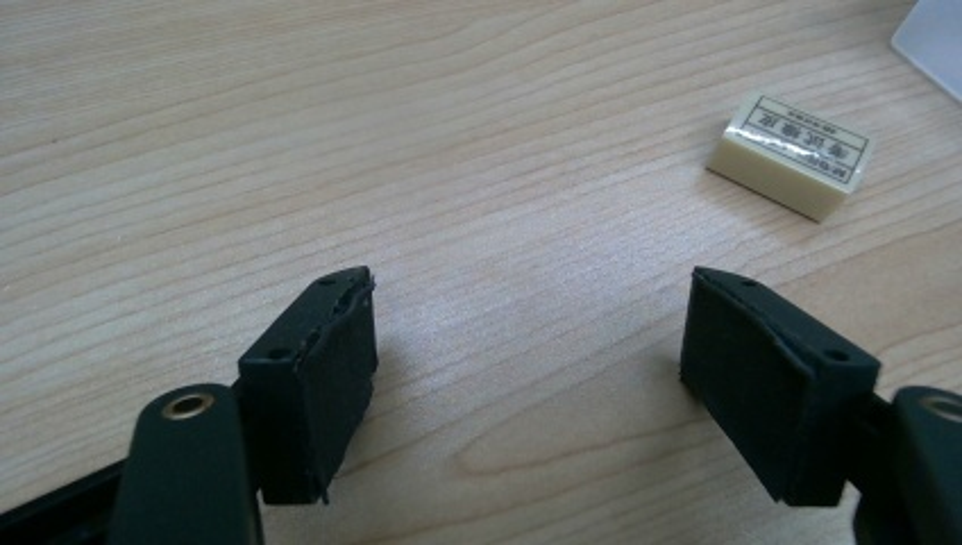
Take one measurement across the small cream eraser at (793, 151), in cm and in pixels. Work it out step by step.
Actual size ≈ 2.3 cm
Edge pixels: (772, 196), (811, 114)
Apparent size = √((811 - 772)² + (196 - 114)²) = 91 px
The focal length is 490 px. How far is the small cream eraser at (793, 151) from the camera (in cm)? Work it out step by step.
Depth = focal length × actual size / apparent size = 490 × 2.3 / 91 = 12.4 cm
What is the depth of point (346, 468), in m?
0.10
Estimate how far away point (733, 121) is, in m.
0.12
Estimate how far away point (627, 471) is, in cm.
9.6
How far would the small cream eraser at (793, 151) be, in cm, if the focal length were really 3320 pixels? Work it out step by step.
Depth = focal length × actual size / apparent size = 3320 × 2.3 / 91 = 83.9 cm
